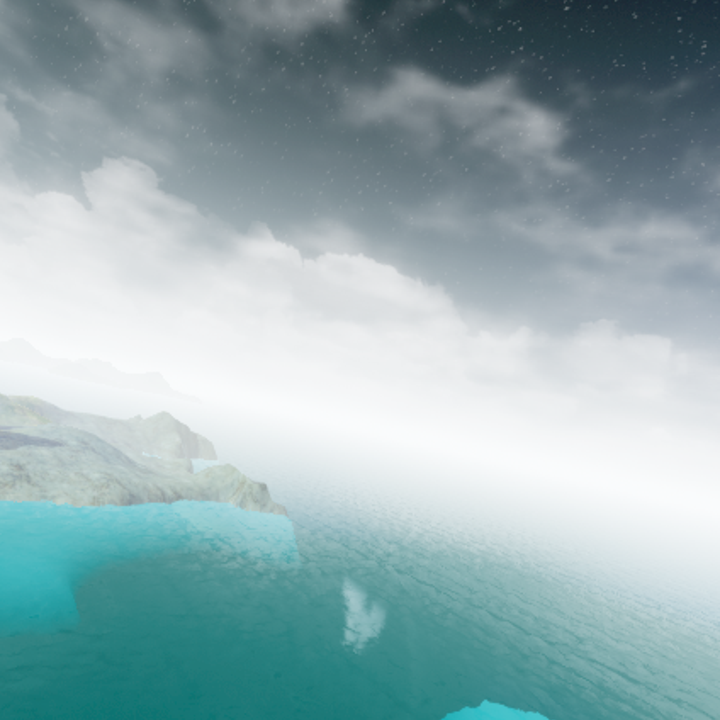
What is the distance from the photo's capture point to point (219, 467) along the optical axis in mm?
63591

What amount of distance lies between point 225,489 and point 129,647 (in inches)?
813

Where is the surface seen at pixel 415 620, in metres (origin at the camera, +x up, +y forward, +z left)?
(-31.82, 67.16, -6.40)

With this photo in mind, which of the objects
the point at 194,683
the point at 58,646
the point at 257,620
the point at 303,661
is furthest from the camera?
the point at 257,620

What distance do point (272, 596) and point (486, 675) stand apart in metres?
22.5

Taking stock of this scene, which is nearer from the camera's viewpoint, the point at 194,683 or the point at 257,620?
the point at 194,683

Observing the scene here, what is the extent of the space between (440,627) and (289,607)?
75.3ft

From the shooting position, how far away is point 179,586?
168ft

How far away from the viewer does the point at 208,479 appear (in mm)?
61125

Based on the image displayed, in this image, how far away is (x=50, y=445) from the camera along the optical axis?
168 ft

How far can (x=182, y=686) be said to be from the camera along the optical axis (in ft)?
128

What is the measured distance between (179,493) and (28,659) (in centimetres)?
2580

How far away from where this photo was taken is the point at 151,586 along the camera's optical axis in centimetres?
4829

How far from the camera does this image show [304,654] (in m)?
48.1

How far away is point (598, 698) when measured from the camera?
56.4 m

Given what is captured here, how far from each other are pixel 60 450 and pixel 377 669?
3549 centimetres

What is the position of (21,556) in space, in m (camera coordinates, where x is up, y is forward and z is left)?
(-12.72, 33.94, 21.87)

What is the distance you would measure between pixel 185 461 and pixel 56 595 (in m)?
40.9

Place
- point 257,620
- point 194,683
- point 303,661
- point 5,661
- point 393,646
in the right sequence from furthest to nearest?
point 393,646 → point 257,620 → point 303,661 → point 194,683 → point 5,661

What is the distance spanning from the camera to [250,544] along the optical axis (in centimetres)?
5746

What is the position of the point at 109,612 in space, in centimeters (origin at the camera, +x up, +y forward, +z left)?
(-2018, 4251, 2006)

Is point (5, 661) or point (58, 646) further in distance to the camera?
point (58, 646)

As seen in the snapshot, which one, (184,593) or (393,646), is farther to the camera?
(393,646)
